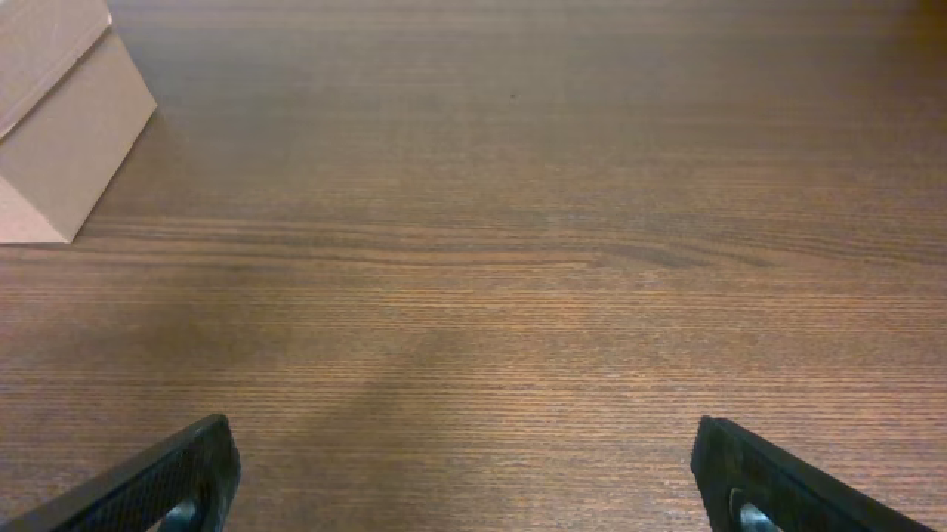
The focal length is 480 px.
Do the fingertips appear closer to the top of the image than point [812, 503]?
Yes.
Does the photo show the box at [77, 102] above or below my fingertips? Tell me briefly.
In the photo, the box at [77, 102] is above the fingertips.
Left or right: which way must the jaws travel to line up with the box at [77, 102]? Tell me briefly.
Should be left.
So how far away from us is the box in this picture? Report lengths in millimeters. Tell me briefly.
Close to 272 mm.
